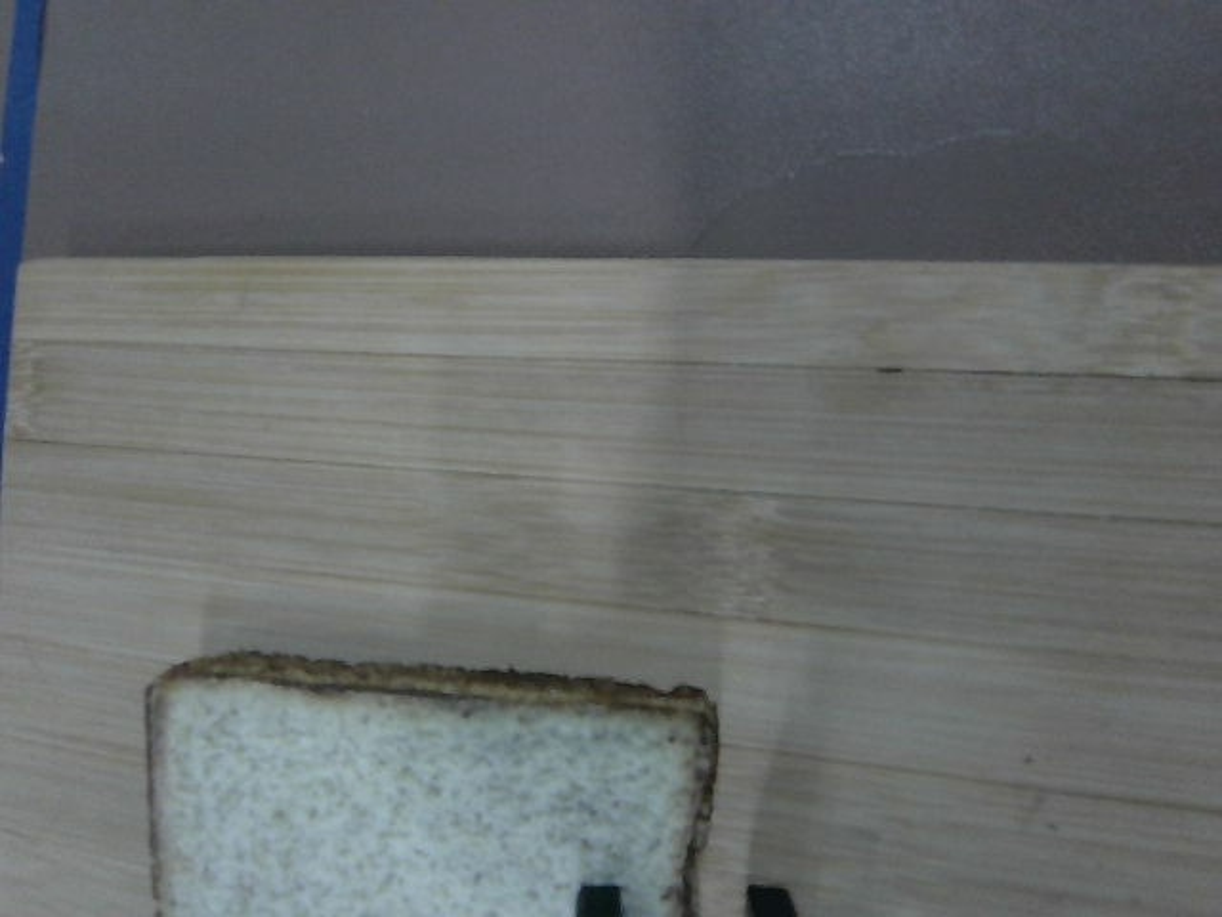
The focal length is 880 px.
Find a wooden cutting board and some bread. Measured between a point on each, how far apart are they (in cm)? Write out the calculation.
Wooden cutting board: at (888, 505), depth ≈ 15.1 cm
Bread: at (319, 788), depth ≈ 15.9 cm
Difference across the image ≈ 11.2 cm
Depth difference = 15.9 − 15.1 = 0.8 cm
Total distance = √(difference across the image² + depth difference²) = √(11.2² + 0.8²) = 11.2 cm
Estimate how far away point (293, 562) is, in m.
0.180
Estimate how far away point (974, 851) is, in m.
0.146
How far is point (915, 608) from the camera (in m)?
0.149
